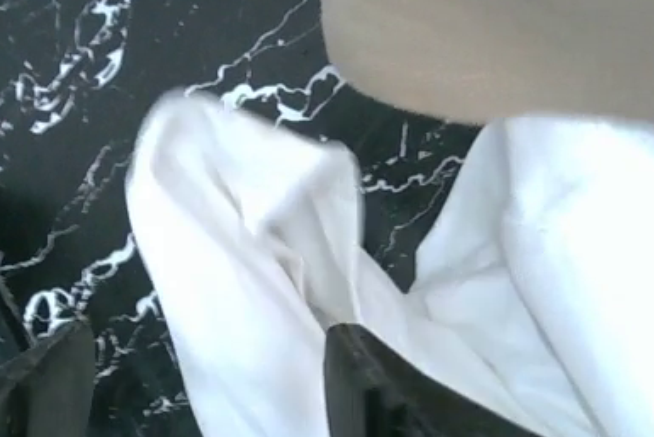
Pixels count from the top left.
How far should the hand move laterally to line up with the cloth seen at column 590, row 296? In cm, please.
Around 11.9 cm right.
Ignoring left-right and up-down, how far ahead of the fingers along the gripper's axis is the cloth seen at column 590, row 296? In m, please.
Still 0.042 m.
